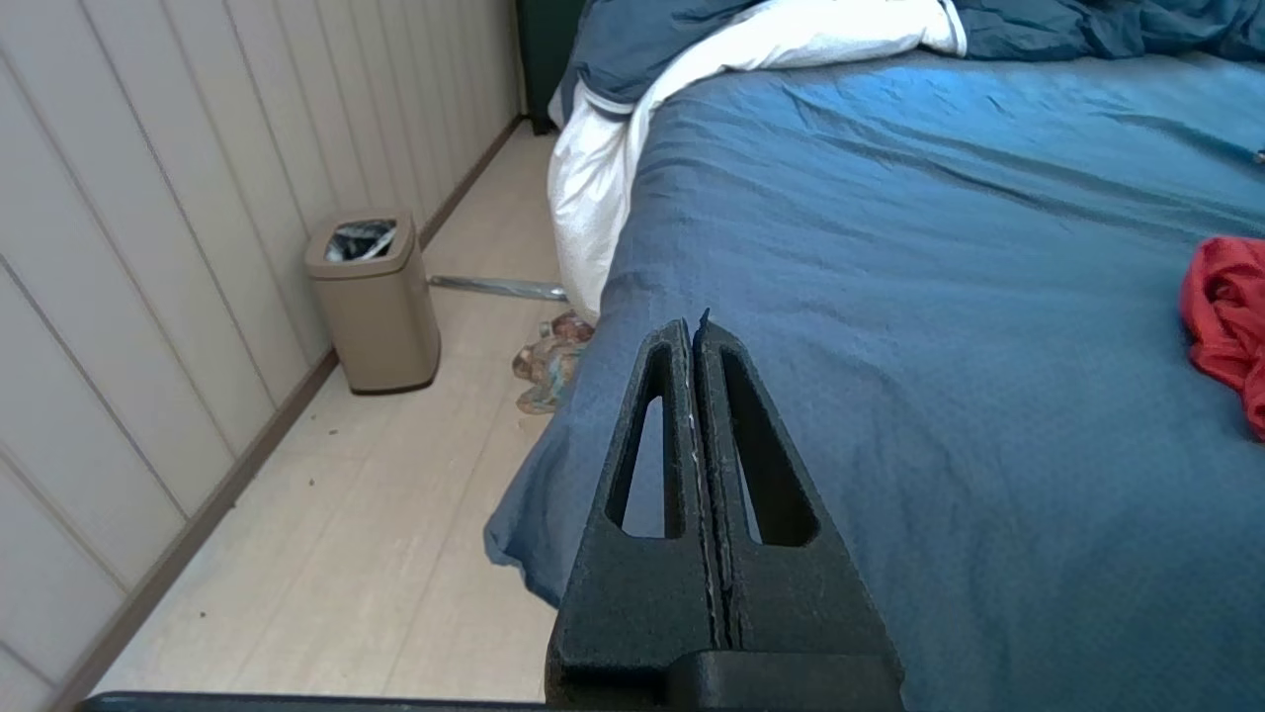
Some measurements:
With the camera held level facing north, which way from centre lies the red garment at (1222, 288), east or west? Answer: east
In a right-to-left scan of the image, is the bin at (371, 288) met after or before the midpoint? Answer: after
